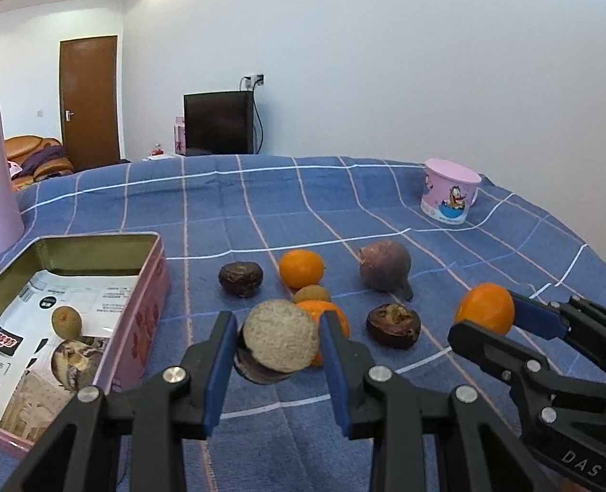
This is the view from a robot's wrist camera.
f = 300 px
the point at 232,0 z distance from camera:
57.0 inches.
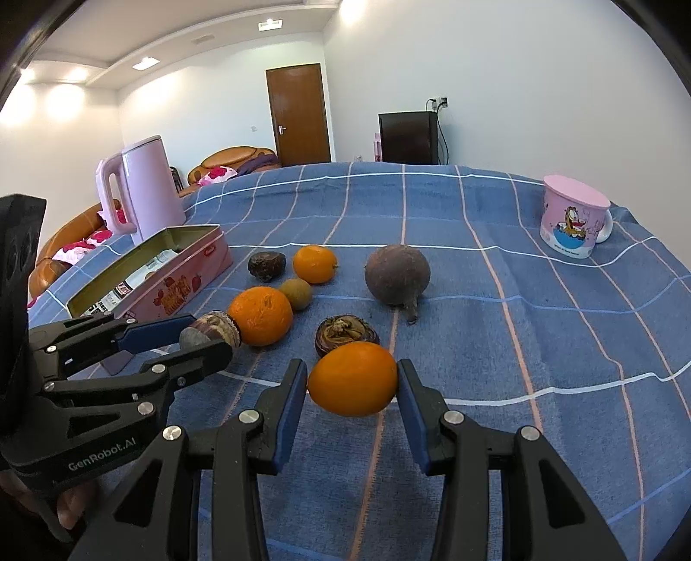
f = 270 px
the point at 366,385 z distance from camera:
4.0 inches.
